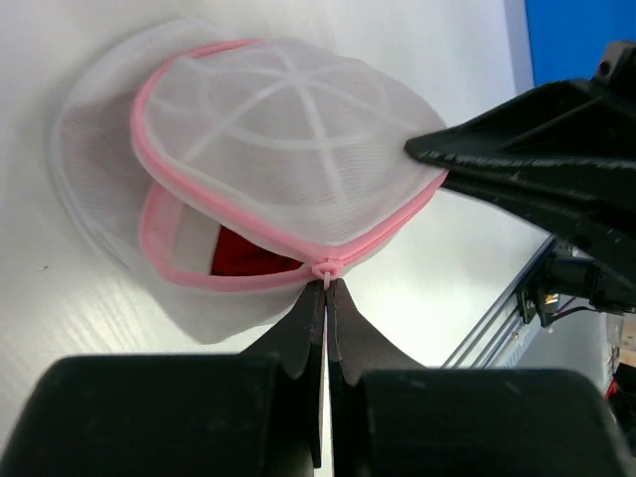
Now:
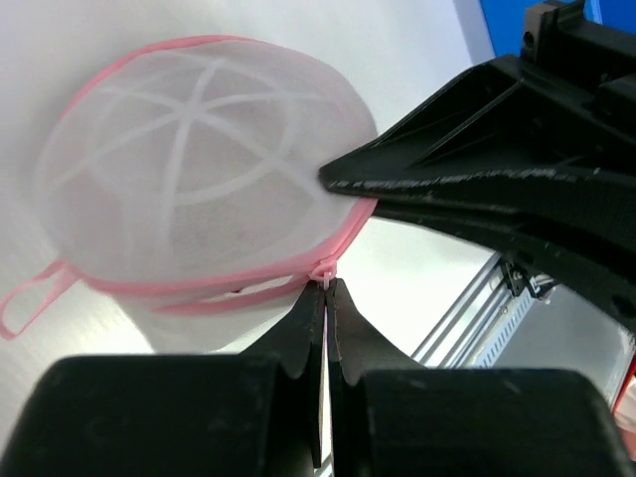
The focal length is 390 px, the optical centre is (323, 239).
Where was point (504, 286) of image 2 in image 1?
[516, 314]
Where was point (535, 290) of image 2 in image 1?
[543, 319]
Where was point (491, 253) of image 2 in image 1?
[510, 281]
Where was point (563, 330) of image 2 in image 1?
[559, 357]
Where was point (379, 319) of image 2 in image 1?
[413, 338]
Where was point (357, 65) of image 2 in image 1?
[423, 92]
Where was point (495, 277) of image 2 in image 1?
[510, 305]
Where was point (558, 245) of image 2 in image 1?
moved
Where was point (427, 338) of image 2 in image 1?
[450, 358]
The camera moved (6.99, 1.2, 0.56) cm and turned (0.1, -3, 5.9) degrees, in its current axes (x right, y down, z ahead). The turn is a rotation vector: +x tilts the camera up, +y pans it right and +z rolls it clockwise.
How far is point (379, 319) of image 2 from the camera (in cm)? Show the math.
In image 1: (413, 338)
Lens distortion: small
Without the rotation = (413, 338) rotated by (-0.1, 3, -5.9) degrees = (445, 329)
Disparity in x = 445 - 379 = 66 px
Pixels from centre = 445 - 323 = 122 px
Depth = (focal length · move right - pixels from centre · move ahead) / disparity = (390 · 6.99 - 122 · 0.56) / 66 = (2726.1 - 68.32) / 66 = 2657.78 / 66 = 40.3 cm
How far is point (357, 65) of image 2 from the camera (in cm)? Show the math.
In image 1: (423, 92)
Lens distortion: small
Without the rotation = (423, 92) rotated by (-0.1, 3, -5.9) degrees = (429, 80)
Disparity in x = 429 - 357 = 72 px
Pixels from centre = 429 - 323 = 106 px
Depth = (focal length · move right - pixels from centre · move ahead) / disparity = (390 · 6.99 - 106 · 0.56) / 72 = (2726.1 - 59.36) / 72 = 2666.74 / 72 = 37.0 cm
